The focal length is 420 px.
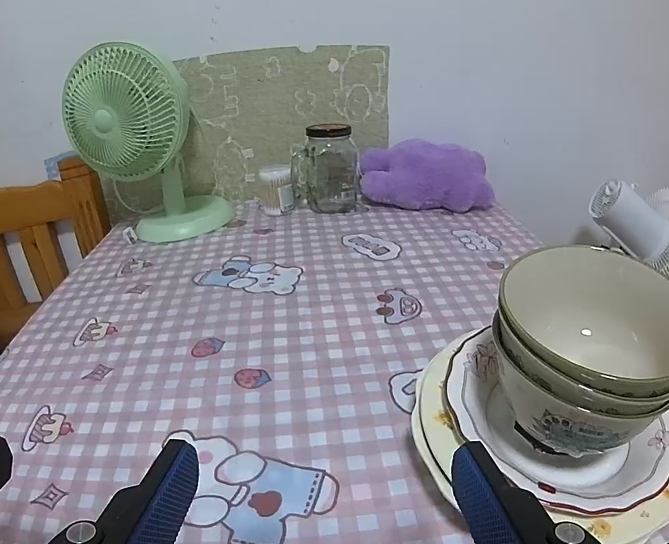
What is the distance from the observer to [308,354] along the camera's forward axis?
36.9 cm

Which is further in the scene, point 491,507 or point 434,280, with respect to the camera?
point 434,280

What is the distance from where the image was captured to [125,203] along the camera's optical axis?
767mm

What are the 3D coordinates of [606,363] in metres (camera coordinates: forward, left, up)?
(0.212, -0.165, -0.049)

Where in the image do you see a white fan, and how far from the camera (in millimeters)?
(663, 230), 606 millimeters

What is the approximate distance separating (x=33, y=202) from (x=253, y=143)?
477mm

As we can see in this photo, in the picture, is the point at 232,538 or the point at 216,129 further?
the point at 216,129

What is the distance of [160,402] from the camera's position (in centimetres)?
31.6

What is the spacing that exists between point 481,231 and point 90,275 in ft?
1.90

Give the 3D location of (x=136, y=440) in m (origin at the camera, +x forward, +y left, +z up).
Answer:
(0.279, 0.153, -0.124)

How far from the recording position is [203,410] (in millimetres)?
307

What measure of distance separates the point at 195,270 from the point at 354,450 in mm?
342

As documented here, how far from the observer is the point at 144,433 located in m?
0.28

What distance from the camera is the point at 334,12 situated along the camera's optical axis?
0.63 m

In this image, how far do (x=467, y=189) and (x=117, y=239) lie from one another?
1.933 ft

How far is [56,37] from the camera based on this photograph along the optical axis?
1.931ft

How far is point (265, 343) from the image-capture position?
38.4 cm

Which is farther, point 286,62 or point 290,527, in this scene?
point 286,62
